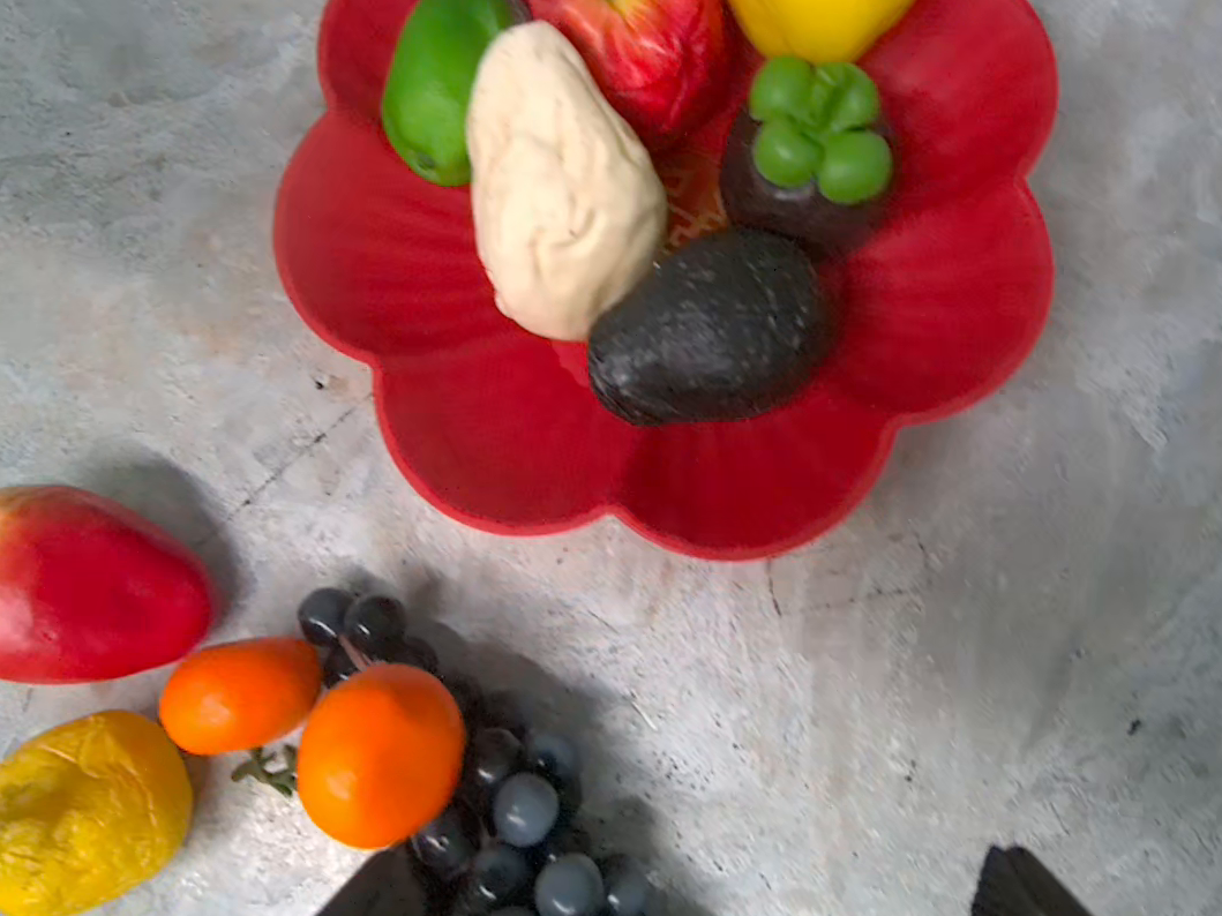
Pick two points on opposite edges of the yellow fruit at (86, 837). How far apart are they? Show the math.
Actual size ≈ 5.0 cm
Edges: (34, 738), (117, 895)
Size in pixels = √((117 - 34)² + (895 - 738)²) = 178 px
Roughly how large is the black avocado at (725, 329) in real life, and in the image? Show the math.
Actual size ≈ 7.5 cm
Edges: (600, 401), (818, 277)
Size in pixels = √((818 - 600)² + (401 - 277)²) = 251 px
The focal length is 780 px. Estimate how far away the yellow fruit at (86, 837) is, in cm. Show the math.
Distance = focal length × actual size / size in pixels = 780 × 5.0 / 178 = 21.9 cm
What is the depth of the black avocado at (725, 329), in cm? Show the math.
Distance = focal length × actual size / size in pixels = 780 × 7.5 / 251 = 23.3 cm
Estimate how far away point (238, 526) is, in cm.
28.2
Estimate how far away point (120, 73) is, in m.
0.324
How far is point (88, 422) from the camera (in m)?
0.293
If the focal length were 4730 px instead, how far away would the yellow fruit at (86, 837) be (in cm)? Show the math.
Distance = focal length × actual size / size in pixels = 4730 × 5.0 / 178 = 132.9 cm
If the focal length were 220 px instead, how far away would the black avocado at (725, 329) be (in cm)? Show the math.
Distance = focal length × actual size / size in pixels = 220 × 7.5 / 251 = 6.6 cm
